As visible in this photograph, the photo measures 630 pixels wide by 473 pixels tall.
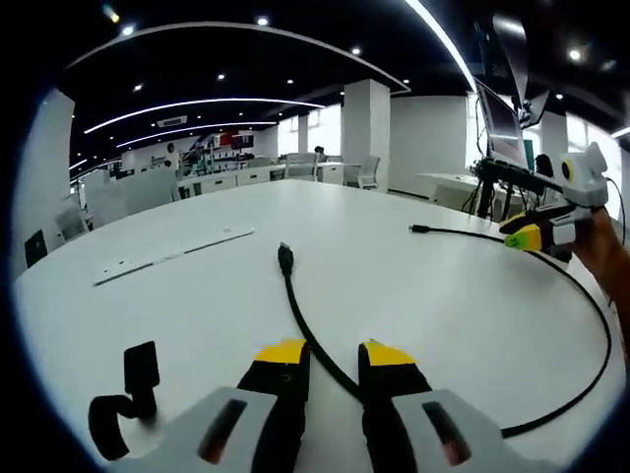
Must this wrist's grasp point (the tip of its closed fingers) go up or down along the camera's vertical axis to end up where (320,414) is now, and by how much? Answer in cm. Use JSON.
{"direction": "down", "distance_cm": 4.0}

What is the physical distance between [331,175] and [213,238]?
274.8 centimetres

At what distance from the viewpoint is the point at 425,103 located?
12.415 ft

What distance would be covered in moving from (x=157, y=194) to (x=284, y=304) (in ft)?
3.080

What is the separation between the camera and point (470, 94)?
283.3 cm

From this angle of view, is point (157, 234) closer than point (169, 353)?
No

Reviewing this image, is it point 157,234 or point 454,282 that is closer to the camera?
point 454,282

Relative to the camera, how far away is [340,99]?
4.749m

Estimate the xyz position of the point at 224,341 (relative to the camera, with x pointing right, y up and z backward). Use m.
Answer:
(-0.076, -0.072, -0.126)

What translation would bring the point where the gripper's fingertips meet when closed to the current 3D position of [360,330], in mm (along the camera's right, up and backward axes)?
(26, -14, -17)

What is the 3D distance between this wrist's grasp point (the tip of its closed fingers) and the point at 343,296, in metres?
0.058

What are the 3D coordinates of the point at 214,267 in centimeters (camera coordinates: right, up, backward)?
(-13.8, -3.0, -22.2)

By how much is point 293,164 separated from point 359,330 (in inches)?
98.79

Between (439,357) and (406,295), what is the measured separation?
73mm

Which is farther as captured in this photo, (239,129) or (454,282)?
(239,129)

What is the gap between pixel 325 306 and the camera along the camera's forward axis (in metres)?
0.167

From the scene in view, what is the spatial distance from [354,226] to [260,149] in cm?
660.2

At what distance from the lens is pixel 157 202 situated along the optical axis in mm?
691

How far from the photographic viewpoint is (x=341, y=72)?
3.140 m

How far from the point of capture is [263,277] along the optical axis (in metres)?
0.207

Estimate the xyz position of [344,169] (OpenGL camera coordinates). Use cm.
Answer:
(24.6, 118.6, -325.3)

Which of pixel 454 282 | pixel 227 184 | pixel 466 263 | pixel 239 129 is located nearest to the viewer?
pixel 454 282

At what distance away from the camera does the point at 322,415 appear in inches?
3.23

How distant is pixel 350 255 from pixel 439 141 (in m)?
5.014

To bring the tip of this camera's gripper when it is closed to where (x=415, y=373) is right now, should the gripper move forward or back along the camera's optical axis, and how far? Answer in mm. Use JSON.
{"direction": "back", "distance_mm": 50}

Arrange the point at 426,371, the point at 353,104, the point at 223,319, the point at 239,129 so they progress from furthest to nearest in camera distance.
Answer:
the point at 239,129
the point at 353,104
the point at 223,319
the point at 426,371

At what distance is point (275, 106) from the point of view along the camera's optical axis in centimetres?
524.5
